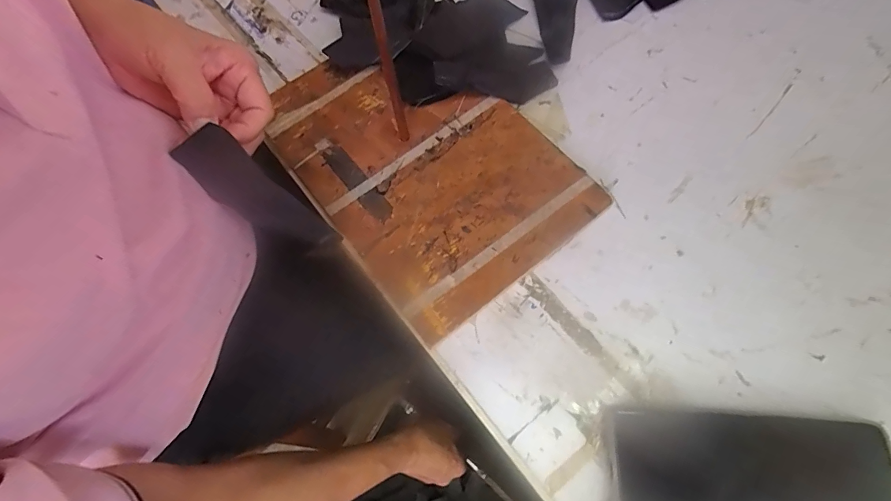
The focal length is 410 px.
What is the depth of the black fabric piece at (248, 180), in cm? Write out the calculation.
Opposite edges: (193, 132), (316, 246)
True size ≈ 11.7 cm
Size in pixels = √((316 − 193)² + (246 − 132)²) = 168 px
Distance = focal length × true size / size in pixels = 410 × 11.7 / 168 = 28.6 cm
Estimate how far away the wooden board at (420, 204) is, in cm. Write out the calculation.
Opposite edges: (317, 66), (499, 292)
True size ≈ 24.0 cm
Size in pixels = √((499 − 317)² + (292 − 66)²) = 290 px
Distance = focal length × true size / size in pixels = 410 × 24.0 / 290 = 33.9 cm
